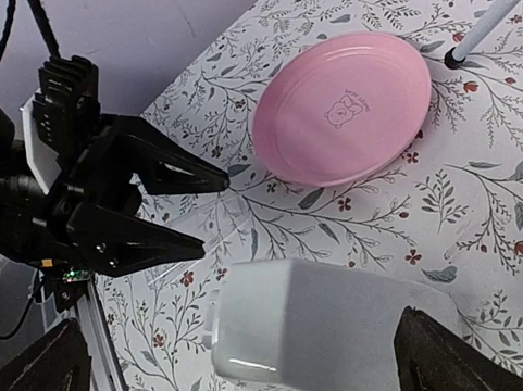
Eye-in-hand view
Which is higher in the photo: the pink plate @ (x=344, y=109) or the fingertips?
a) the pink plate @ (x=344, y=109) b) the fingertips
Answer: a
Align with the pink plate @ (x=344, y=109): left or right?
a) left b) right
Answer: b
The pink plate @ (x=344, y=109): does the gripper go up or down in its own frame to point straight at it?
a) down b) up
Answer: a
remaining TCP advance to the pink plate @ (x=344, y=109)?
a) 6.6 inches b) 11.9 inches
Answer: b
